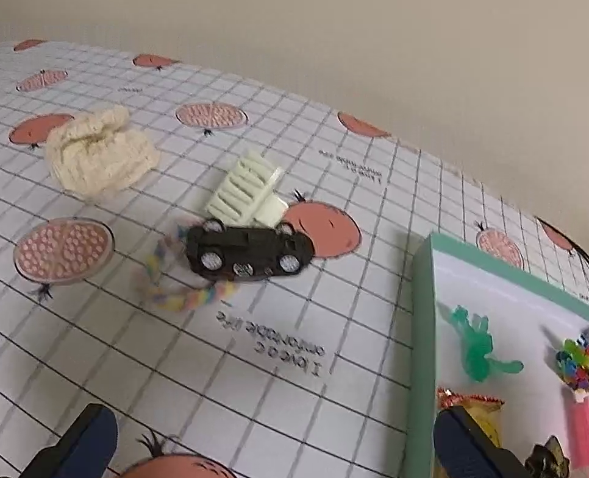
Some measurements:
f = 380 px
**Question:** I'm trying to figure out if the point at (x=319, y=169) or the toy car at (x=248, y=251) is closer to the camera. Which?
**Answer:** toy car at (x=248, y=251)

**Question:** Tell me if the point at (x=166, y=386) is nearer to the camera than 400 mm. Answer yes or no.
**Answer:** Yes

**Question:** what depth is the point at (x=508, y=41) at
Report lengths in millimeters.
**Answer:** 352

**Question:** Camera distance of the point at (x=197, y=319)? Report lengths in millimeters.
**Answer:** 209

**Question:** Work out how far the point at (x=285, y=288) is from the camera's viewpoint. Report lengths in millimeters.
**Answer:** 241

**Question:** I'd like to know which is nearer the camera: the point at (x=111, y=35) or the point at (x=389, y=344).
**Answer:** point at (x=389, y=344)

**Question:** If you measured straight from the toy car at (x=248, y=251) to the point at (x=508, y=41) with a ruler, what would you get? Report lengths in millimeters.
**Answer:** 404

